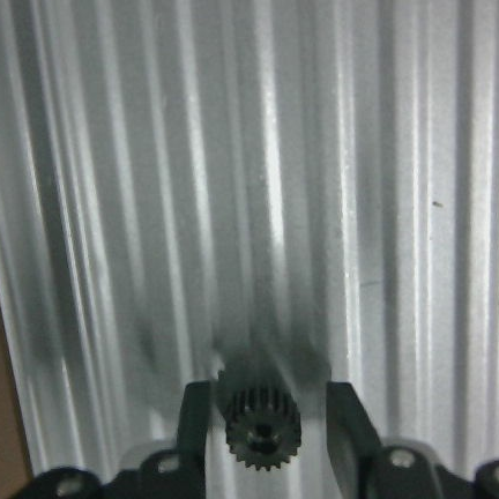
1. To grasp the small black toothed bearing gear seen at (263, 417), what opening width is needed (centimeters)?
2.1 centimeters
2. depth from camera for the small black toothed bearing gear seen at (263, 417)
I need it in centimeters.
15.0 centimeters
